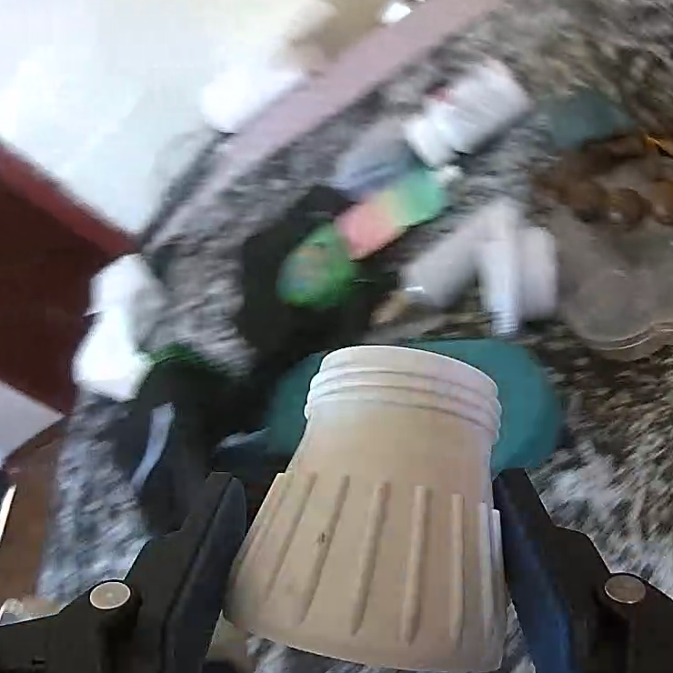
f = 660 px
the white ribbed cup/the pill bottle farther from lens: pill bottle
the white ribbed cup span across (cm): 3.5
